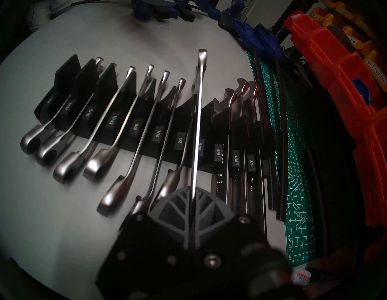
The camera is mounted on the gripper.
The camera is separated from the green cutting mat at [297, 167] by 20.0 cm.
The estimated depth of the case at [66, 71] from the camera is 9.9 cm.
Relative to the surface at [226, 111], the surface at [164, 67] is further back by 5.7 cm.
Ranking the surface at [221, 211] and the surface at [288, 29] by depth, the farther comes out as the surface at [288, 29].
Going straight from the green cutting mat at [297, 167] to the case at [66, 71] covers 29.0 cm.
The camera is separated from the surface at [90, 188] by 10.3 cm.
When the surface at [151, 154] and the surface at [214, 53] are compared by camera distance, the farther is the surface at [214, 53].
